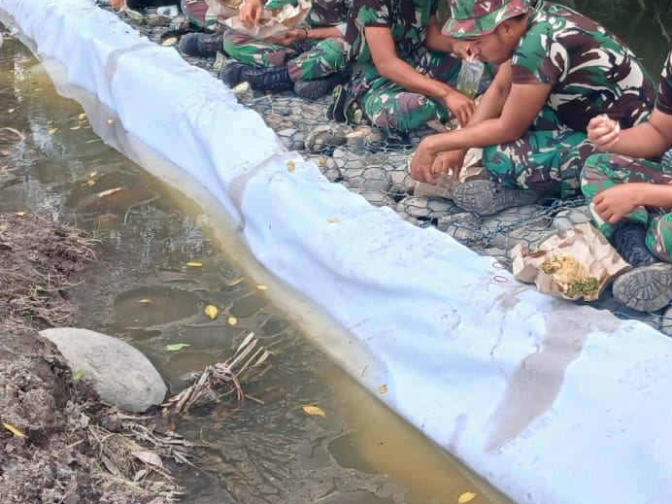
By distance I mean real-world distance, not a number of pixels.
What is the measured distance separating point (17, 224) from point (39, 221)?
0.35 feet

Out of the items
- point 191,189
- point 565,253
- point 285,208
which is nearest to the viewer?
point 565,253

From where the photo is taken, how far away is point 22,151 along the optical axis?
231 inches

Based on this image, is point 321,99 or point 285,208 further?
point 321,99

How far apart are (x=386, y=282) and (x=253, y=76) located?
207 centimetres

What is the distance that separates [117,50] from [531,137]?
9.58 feet

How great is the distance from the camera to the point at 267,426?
3.60m

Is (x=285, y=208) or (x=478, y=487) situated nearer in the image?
(x=478, y=487)

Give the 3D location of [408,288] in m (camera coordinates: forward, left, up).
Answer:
(3.60, -0.24, -0.12)

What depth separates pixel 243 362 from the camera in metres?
3.84

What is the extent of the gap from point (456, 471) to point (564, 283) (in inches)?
25.7

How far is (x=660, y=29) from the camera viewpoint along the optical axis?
24.1 feet

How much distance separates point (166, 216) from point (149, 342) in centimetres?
109

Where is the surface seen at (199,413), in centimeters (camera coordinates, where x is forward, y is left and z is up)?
(367, 43, -51)

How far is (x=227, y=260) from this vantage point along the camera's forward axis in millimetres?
4625

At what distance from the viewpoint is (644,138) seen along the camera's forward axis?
10.8 feet

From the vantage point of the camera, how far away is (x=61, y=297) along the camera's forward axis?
169 inches

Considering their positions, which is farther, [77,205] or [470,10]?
[77,205]

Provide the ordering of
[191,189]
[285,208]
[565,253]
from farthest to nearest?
[191,189], [285,208], [565,253]

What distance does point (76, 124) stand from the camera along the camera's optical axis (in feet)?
20.4

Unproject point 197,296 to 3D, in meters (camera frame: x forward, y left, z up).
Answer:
(4.37, 0.53, -0.17)

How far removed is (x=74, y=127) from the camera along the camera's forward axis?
6.18 metres

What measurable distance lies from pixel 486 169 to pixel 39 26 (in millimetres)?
4187
